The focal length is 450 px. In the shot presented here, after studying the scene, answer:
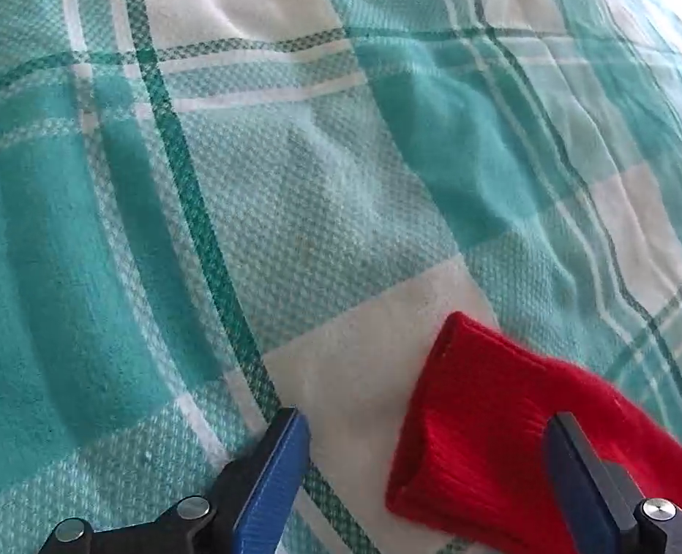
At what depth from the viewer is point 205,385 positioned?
0.097 meters

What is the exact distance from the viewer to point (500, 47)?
19.6cm

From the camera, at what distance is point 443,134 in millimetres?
160

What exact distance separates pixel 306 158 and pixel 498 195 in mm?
76

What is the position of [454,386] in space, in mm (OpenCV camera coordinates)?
(31, 31, 122)

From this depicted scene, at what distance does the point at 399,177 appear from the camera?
14.5 centimetres

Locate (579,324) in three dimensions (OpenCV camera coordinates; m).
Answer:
(0.093, 0.018, 0.159)

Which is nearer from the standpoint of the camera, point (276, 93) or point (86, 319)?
point (86, 319)

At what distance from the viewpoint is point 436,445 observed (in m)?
0.112

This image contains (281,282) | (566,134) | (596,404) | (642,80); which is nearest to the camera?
(281,282)

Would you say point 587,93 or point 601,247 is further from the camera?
point 587,93

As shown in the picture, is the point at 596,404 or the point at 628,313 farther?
the point at 628,313

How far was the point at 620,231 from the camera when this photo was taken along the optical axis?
0.624ft

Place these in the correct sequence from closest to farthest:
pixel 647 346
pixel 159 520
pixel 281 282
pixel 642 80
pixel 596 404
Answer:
pixel 159 520 → pixel 281 282 → pixel 596 404 → pixel 647 346 → pixel 642 80

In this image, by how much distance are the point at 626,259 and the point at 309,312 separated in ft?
0.529

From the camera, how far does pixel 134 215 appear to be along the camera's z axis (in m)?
0.100

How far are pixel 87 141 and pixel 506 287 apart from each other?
13.7cm

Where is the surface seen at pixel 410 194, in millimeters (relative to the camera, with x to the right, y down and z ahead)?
(22, -27, 144)

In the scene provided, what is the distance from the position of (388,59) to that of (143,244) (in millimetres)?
116

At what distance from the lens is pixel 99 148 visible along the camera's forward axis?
9.9 cm

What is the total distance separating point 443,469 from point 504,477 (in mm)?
23

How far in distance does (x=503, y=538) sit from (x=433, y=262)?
0.088 m

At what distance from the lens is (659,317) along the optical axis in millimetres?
182
